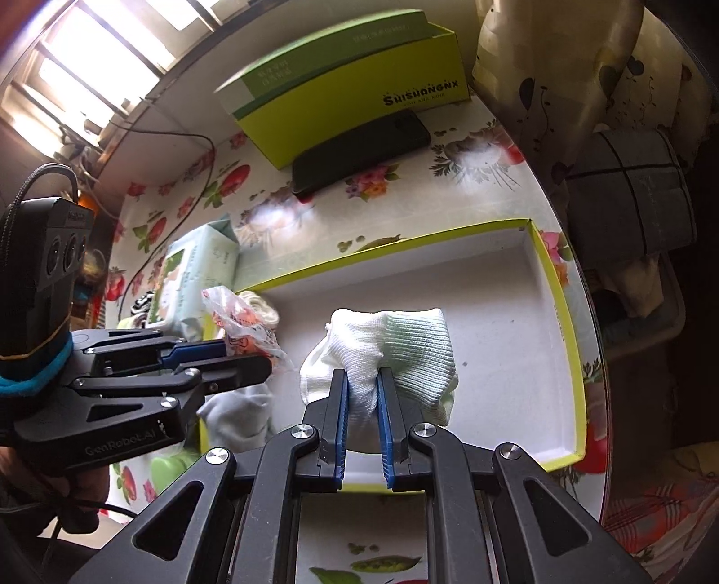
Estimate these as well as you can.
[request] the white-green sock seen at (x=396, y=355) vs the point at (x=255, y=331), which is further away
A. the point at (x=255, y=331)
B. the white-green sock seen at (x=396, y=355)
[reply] A.
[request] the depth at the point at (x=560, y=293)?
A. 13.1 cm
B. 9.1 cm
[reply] A.
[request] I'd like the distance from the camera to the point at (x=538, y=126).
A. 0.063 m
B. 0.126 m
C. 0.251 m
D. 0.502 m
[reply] C.
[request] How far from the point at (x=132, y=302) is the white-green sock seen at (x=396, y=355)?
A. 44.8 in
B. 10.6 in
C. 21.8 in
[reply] C.
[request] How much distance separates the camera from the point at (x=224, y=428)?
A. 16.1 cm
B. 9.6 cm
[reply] A.
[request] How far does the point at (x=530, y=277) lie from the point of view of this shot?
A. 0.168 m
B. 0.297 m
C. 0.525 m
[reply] A.
